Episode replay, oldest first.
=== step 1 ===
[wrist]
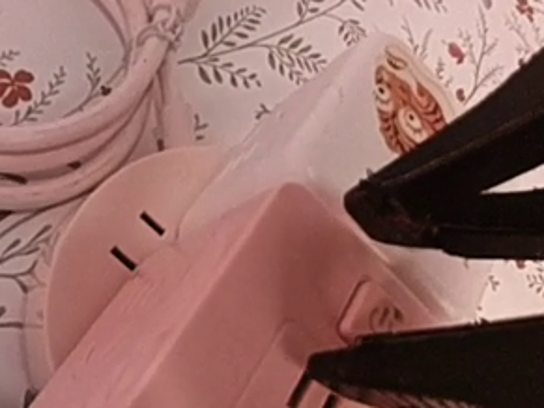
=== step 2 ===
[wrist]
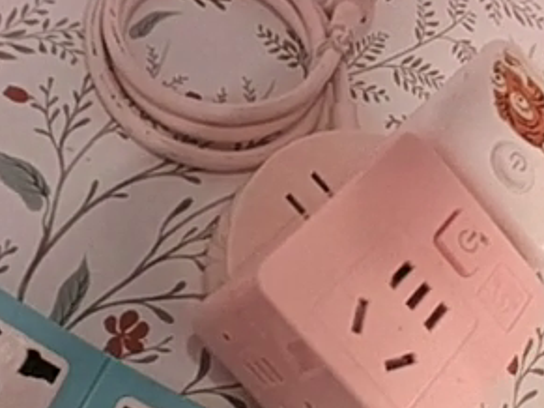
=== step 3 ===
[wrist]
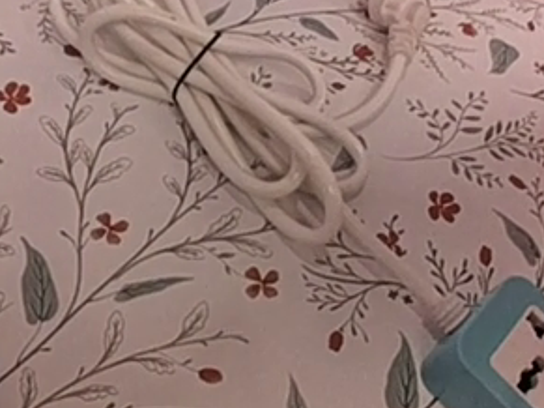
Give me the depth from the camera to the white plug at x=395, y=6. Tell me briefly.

Roughly 308 millimeters from the viewpoint.

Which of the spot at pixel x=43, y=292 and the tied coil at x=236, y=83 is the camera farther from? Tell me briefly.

The tied coil at x=236, y=83, I'd say.

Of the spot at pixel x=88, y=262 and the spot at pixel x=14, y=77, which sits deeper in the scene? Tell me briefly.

The spot at pixel x=14, y=77, by depth.

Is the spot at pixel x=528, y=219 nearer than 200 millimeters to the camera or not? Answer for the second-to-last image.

yes

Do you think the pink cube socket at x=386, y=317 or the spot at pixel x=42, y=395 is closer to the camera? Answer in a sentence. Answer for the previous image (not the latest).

That would be the pink cube socket at x=386, y=317.

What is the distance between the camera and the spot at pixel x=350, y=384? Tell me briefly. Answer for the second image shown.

126 millimeters from the camera.

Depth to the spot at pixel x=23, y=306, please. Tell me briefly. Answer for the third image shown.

Around 218 millimeters.

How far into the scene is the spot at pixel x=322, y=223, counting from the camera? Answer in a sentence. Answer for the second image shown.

It's about 137 millimeters away.

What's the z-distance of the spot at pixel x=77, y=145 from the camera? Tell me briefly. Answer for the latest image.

About 258 millimeters from the camera.

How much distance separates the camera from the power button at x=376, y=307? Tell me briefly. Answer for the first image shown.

About 114 millimeters from the camera.

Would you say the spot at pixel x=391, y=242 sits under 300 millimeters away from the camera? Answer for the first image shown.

yes

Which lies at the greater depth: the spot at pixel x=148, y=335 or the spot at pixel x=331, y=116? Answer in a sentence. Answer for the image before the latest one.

The spot at pixel x=331, y=116 is further.

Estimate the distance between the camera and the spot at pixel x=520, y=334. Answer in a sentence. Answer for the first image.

The spot at pixel x=520, y=334 sits about 66 millimeters away.

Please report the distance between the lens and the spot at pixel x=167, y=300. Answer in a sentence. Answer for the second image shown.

The camera is 209 millimeters from the spot at pixel x=167, y=300.

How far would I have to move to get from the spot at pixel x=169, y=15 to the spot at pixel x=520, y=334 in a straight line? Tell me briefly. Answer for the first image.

187 millimeters

